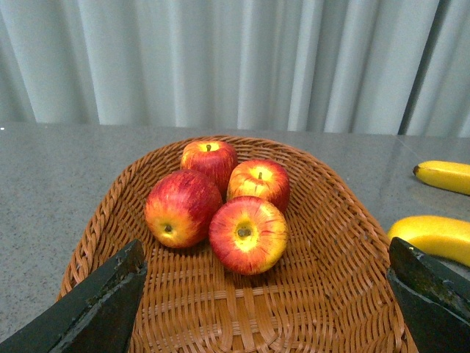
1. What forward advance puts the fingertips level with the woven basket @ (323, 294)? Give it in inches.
3.6 in.
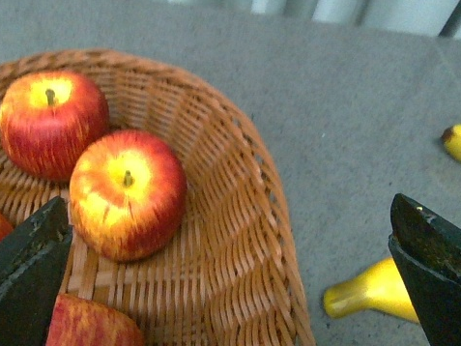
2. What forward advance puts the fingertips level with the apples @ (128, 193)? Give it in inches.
3.1 in.
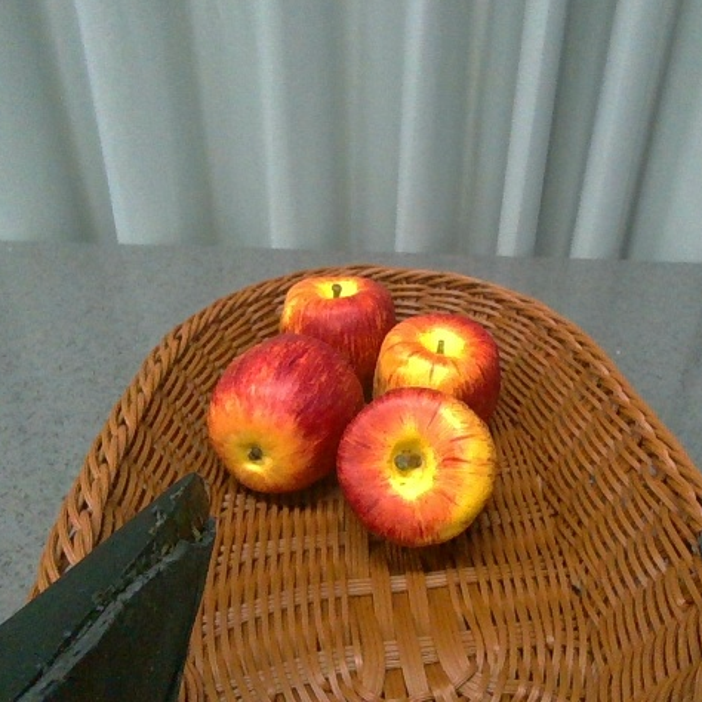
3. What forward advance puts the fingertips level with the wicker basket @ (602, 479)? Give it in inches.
5.0 in.
